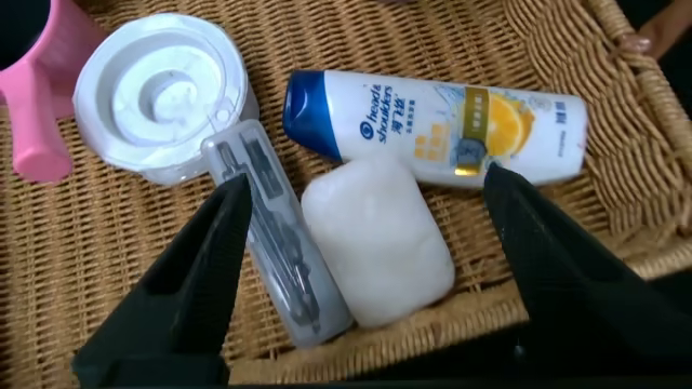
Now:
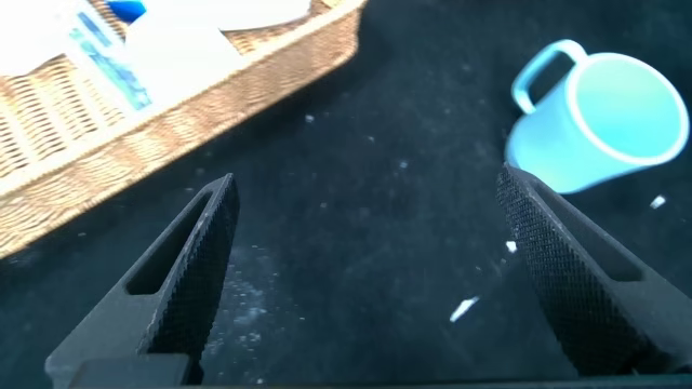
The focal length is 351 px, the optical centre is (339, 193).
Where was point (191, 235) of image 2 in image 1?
on the gripper
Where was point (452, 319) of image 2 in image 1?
out of view
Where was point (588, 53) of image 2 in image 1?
out of view
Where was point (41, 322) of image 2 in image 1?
out of view
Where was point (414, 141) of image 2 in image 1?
out of view
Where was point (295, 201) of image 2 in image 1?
out of view
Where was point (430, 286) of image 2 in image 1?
out of view
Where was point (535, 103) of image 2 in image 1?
out of view
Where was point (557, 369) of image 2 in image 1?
out of view
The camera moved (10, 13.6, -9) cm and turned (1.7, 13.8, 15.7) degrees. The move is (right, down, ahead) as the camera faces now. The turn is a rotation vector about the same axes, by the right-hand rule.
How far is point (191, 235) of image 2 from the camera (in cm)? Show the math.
In image 1: it moves with the camera, so can't triangulate
Estimated depth ~ 9.0 cm
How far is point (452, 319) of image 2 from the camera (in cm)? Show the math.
In image 1: out of view, so can't triangulate
Estimated depth ~ 26.6 cm
